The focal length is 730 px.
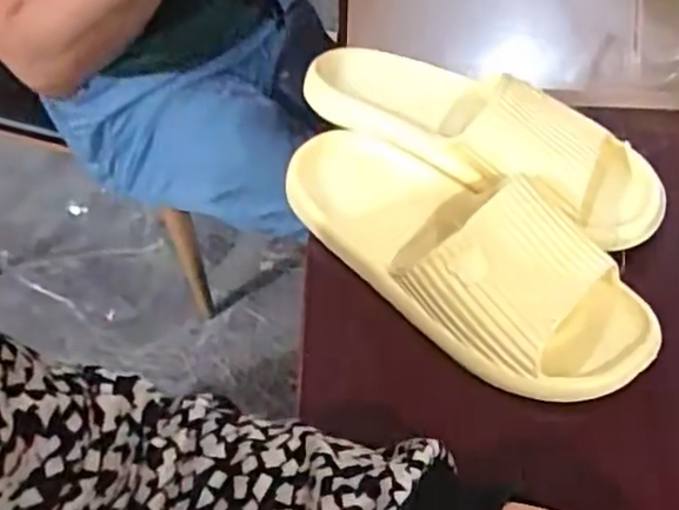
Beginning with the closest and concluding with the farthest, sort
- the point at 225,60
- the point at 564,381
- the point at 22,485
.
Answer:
the point at 22,485 → the point at 564,381 → the point at 225,60

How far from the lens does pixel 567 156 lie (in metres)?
0.47

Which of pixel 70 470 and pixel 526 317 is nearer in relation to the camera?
pixel 70 470

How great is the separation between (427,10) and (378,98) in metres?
0.20

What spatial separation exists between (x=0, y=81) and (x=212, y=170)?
137.3cm

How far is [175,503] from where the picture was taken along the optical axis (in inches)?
12.70

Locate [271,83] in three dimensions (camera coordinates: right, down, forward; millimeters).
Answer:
(-85, -237, 1048)

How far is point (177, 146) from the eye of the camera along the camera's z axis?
94.4 centimetres

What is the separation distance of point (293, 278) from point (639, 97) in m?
0.94

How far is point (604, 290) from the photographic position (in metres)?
0.42

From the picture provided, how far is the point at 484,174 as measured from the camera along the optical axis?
1.534ft

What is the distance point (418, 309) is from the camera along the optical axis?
1.383 feet

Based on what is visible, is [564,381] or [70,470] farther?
[564,381]

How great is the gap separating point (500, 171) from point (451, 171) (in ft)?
0.14

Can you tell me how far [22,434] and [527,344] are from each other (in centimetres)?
23.6

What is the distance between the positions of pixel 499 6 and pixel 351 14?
0.14m

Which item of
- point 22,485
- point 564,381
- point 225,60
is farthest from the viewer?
point 225,60

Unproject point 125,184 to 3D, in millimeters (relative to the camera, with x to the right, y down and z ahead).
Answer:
(-269, -93, 1036)

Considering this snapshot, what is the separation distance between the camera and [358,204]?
0.48 m

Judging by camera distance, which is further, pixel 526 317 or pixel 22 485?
pixel 526 317

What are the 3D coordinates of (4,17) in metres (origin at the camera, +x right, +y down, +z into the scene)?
(-0.276, -0.202, 0.692)

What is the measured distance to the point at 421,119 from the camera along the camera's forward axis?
51.4 cm

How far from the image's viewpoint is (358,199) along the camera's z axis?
0.48 metres
